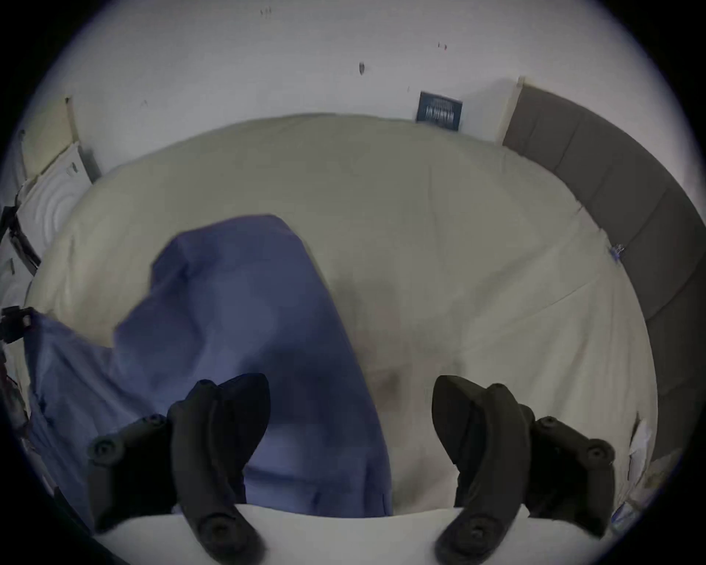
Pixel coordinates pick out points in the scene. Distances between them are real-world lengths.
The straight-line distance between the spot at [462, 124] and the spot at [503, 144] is 18 cm.
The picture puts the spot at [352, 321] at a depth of 14 cm.
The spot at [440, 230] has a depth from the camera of 20 cm.
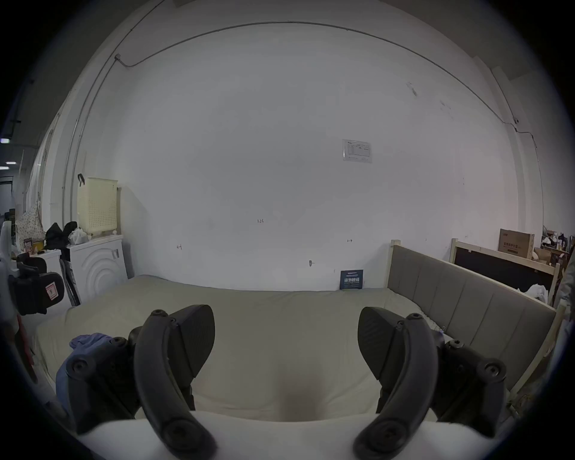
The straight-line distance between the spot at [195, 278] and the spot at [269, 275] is 58 cm.
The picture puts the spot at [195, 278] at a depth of 114 cm.
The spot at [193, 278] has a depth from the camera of 114 cm.
